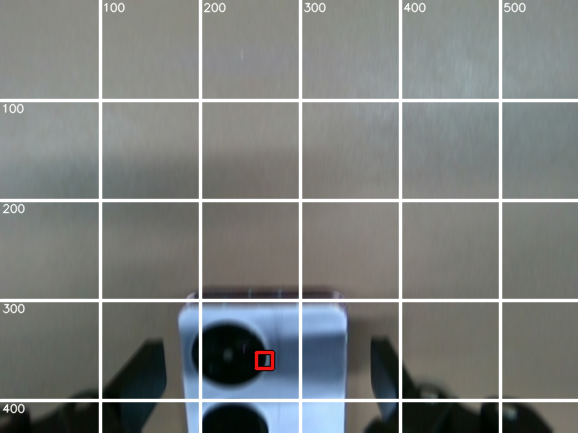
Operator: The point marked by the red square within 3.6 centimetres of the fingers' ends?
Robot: yes
